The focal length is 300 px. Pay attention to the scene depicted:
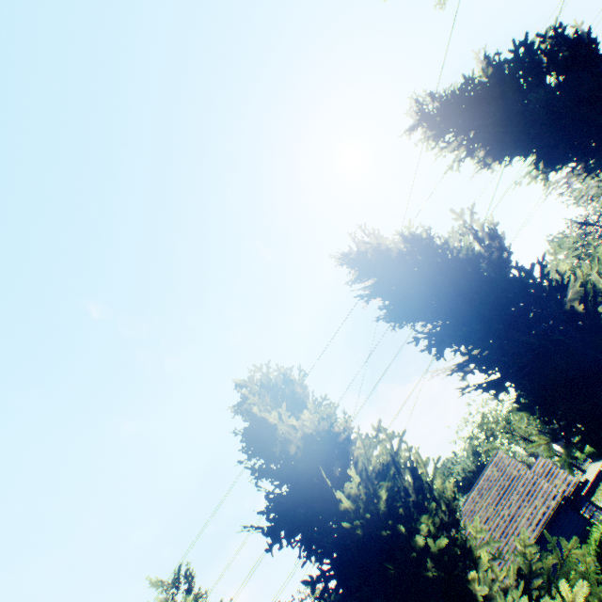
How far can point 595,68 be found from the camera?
284 inches

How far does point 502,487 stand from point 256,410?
2465 cm

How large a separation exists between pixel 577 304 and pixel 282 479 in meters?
6.96

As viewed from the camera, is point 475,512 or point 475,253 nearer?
point 475,253

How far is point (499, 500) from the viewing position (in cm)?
2230

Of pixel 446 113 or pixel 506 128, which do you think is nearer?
pixel 506 128

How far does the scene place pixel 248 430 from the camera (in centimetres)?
798

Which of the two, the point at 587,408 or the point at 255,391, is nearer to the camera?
the point at 587,408

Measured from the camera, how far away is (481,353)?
6.62m

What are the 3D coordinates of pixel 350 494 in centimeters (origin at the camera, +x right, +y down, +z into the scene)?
(99, 389, 606)

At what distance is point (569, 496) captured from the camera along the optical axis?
1864cm

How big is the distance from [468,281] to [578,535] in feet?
73.9

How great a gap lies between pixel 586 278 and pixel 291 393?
710 cm

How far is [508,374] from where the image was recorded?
19.5 feet

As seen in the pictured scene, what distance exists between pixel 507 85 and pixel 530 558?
34.6 ft

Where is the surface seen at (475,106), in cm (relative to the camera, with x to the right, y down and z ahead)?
(493, -549, 851)

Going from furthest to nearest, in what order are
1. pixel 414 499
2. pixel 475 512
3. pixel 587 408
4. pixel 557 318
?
pixel 475 512, pixel 414 499, pixel 557 318, pixel 587 408

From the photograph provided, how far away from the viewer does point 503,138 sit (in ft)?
28.7

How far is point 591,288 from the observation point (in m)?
5.62

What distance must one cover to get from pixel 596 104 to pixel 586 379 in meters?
5.73

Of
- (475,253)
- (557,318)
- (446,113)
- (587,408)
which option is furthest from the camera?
(446,113)

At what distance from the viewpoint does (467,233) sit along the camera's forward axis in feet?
22.8

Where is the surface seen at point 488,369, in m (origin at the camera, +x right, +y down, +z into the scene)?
(3.94, 1.43, 6.32)
